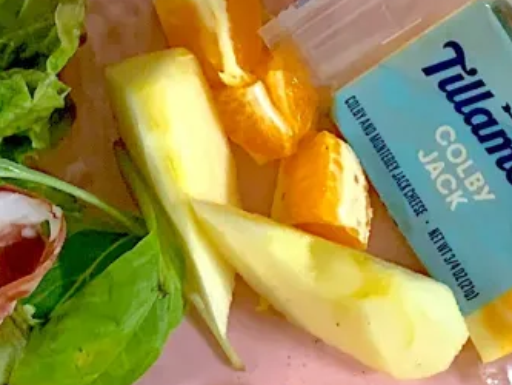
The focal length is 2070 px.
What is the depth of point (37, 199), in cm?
45.6
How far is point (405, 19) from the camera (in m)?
0.467
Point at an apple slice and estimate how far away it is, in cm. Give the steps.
Pixel: (182, 165)
Edge pixels: (151, 54), (237, 365)
Size in pixels = √((237 - 151)² + (365 - 54)²) = 323 px
True size ≈ 7.1 cm
Distance from the camera = focal length × true size / size in pixels = 2070 × 7.1 / 323 = 45.5 cm
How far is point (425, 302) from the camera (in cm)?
45.1
